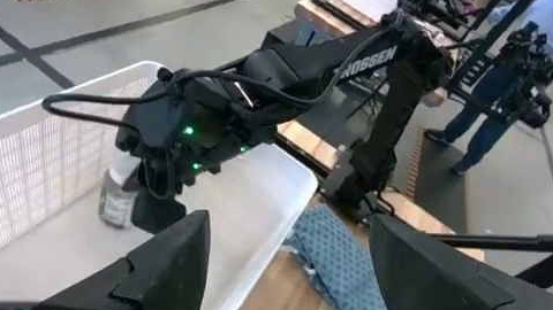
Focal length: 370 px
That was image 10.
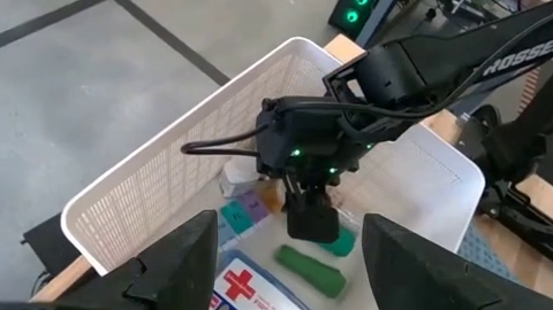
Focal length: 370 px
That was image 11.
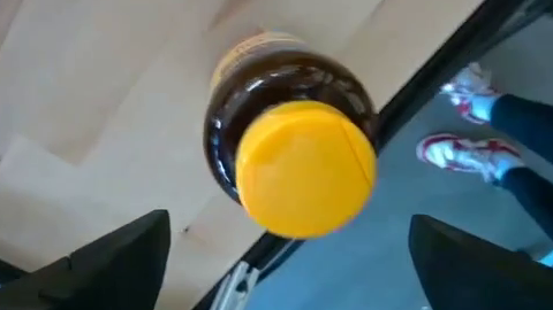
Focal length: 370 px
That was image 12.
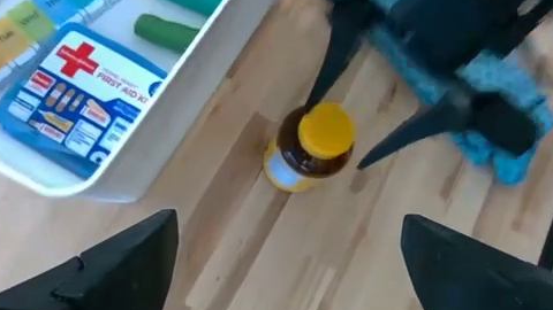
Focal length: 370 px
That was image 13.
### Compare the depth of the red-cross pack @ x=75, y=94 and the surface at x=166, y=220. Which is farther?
the red-cross pack @ x=75, y=94

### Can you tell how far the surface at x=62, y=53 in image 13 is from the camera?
381 mm

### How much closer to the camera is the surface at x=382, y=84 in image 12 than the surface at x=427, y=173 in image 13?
221 mm

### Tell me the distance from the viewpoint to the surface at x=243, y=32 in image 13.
396 mm

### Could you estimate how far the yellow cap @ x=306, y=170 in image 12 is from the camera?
122 mm

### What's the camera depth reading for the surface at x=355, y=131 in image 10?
2639 mm

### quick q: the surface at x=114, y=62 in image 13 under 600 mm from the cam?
yes

